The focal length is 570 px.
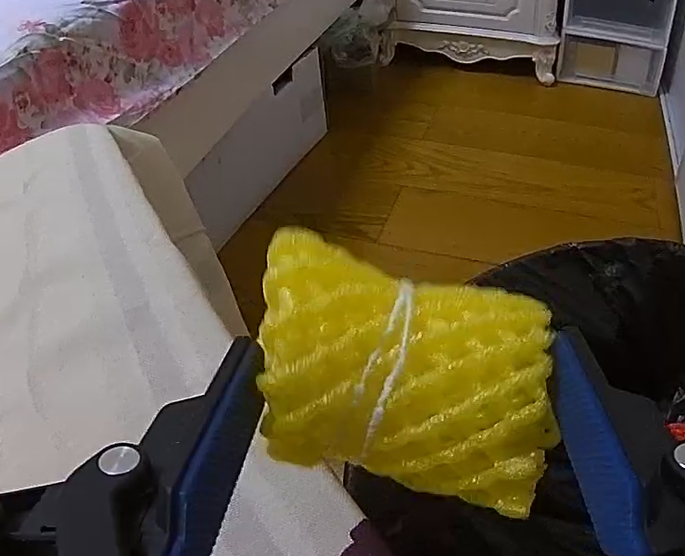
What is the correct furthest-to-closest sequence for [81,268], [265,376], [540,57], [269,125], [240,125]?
[540,57], [269,125], [240,125], [81,268], [265,376]

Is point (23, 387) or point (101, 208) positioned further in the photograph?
point (101, 208)

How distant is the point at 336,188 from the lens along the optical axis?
49.38 inches

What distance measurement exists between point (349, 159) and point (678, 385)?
1080 mm

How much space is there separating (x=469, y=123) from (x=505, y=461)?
138.0 cm

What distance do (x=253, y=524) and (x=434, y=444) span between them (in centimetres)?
7.6

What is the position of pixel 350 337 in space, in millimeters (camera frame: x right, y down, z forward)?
(1, 11, 108)

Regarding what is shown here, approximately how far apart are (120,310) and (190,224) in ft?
0.733

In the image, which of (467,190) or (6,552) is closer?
(6,552)

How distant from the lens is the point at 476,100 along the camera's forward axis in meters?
1.459

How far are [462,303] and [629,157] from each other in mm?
1346

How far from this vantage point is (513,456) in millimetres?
105

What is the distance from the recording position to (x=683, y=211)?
105.3 cm

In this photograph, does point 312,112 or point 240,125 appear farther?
point 312,112

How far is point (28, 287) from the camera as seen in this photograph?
8.98 inches

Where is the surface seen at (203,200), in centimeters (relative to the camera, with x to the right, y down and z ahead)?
(-26.2, -14.0, 104.1)

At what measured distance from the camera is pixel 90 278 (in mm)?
228

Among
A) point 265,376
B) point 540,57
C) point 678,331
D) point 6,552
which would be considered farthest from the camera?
point 540,57

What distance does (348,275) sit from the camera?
115 mm

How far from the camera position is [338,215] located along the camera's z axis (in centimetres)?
119.5

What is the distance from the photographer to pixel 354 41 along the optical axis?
1.333m

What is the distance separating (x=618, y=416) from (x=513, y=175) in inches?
48.30

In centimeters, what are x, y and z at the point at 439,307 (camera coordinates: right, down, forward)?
(1.9, 0.6, 11.3)
